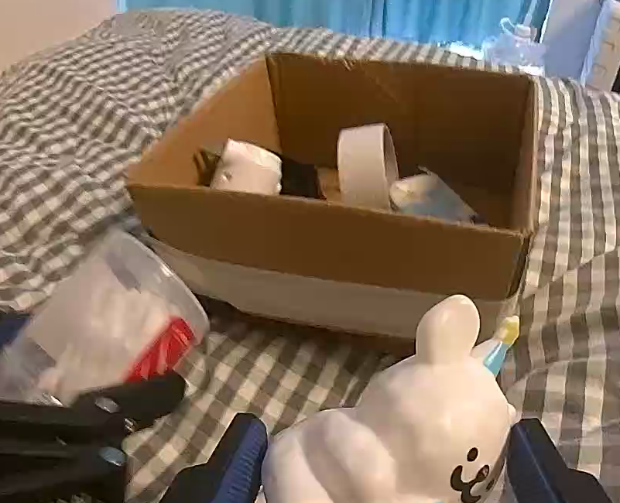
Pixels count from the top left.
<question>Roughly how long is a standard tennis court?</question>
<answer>About 24 metres (78 feet)</answer>
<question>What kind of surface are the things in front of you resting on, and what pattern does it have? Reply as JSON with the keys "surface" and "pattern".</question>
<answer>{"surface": "cloth-covered bed", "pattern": "checked"}</answer>
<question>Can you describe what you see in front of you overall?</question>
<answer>I see an open cardboard box with a roll of tape and a few other items inside, sitting on checked fabric. A white animal figure with a simple black face is between my gripper's fingers, and a clear plastic tub lies on its side to the left. Curtains and a clear plastic bottle are visible in the background.</answer>
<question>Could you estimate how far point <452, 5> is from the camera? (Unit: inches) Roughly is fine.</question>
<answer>approximately 83 inches</answer>
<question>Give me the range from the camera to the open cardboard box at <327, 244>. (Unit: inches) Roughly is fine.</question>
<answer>approximately 9 inches</answer>
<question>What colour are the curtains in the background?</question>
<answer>Light blue</answer>
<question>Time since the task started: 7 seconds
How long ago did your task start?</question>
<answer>My task started 7 seconds ago.</answer>
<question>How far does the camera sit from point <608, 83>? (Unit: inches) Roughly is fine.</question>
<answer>approximately 61 inches</answer>
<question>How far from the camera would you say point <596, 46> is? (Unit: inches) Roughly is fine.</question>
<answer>approximately 61 inches</answer>
